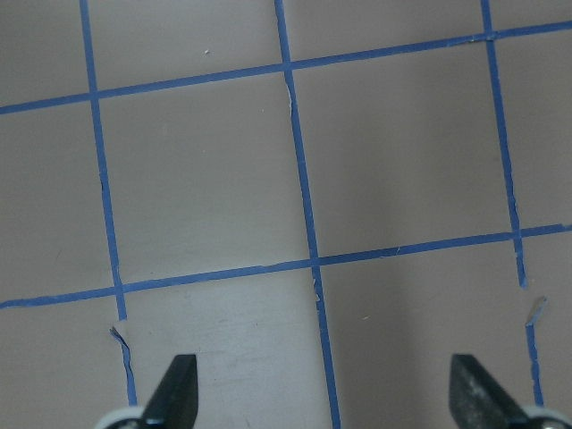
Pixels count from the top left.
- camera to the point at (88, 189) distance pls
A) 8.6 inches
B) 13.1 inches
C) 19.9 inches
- C) 19.9 inches
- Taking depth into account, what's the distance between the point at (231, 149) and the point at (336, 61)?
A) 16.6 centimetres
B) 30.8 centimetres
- A) 16.6 centimetres
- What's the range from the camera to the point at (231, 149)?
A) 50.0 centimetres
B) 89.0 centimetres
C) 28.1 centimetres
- A) 50.0 centimetres
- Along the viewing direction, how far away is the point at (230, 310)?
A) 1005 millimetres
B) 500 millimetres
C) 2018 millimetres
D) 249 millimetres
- B) 500 millimetres
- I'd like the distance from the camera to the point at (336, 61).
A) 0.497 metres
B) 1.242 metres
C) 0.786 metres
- A) 0.497 metres
